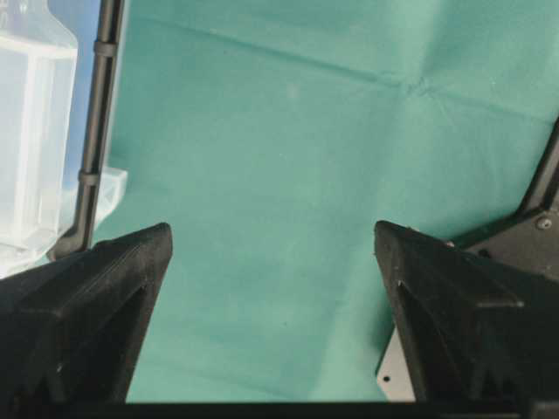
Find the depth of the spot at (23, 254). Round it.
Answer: Depth: 8 in.
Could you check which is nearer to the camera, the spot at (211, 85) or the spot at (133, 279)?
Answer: The spot at (133, 279) is in front.
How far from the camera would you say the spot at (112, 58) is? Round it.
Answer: The depth is 10 in.
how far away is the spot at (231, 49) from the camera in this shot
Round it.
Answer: It's about 13 in away.
